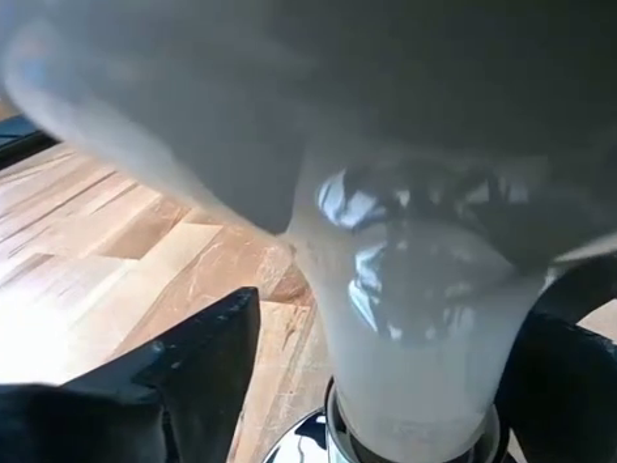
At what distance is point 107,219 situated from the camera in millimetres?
353

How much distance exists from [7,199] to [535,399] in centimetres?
46.8

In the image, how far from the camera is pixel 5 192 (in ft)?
1.37

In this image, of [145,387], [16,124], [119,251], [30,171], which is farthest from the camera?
[16,124]

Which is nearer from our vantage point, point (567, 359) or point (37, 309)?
point (567, 359)

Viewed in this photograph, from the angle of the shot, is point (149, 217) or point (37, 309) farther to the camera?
point (149, 217)

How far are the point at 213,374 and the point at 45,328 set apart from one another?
8.48 inches

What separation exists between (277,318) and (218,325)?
157mm

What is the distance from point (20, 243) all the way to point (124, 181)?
0.12m

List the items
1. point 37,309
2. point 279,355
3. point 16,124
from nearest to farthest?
point 279,355
point 37,309
point 16,124

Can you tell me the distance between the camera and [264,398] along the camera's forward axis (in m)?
0.19

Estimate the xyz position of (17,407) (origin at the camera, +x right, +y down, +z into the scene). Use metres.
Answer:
(-0.025, 0.015, 0.036)

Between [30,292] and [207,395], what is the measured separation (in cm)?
25.7

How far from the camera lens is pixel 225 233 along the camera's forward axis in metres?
0.32

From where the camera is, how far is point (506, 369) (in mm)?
85

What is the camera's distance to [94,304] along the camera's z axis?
0.26m

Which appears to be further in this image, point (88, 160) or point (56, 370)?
point (88, 160)

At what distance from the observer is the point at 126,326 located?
0.787 ft

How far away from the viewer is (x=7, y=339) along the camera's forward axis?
0.24m

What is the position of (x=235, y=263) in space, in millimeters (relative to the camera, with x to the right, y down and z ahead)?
(-48, 21, 284)

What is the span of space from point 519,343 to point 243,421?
0.14 m

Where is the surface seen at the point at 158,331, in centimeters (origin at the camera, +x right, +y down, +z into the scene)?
(-8.2, 5.5, 23.4)

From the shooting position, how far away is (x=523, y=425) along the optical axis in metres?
0.08
